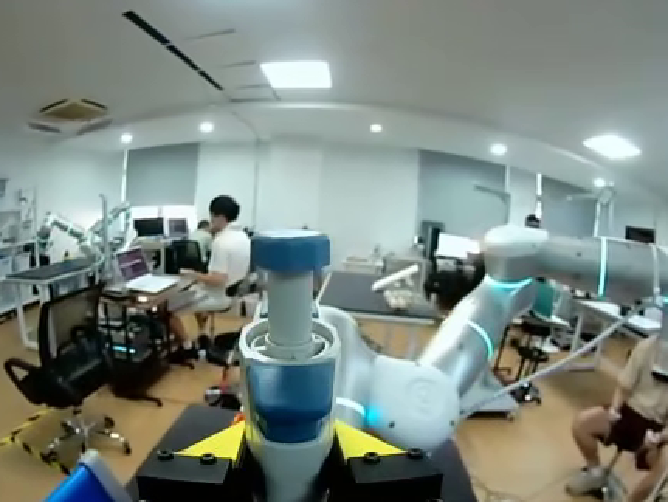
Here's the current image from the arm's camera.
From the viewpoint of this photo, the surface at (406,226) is 540cm away.
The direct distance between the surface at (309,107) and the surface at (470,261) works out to 353cm.
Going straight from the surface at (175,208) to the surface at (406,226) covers 405cm.
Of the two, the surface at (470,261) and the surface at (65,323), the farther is the surface at (470,261).
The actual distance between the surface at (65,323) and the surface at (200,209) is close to 468cm.
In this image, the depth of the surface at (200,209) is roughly 545cm.
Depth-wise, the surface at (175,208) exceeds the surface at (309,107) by 184cm.
